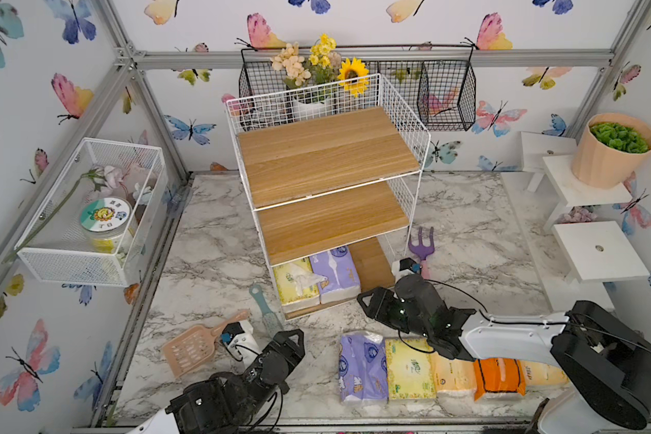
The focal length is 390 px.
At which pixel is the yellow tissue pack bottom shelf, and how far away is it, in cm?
(297, 281), 90.9 cm
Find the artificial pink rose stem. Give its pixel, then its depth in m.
(133, 181), 0.800 m
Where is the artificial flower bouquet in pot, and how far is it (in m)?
(313, 74), 0.869 m
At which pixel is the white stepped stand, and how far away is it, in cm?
(569, 265), 85.4 cm
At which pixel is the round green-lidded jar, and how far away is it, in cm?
(104, 219), 65.9 cm
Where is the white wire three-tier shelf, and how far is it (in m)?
(335, 166), 0.672 m
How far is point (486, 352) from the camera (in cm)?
61.2
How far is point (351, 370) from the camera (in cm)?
82.5
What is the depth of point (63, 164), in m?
0.694
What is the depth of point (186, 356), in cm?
87.2
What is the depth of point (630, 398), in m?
0.436
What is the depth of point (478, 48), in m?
0.964
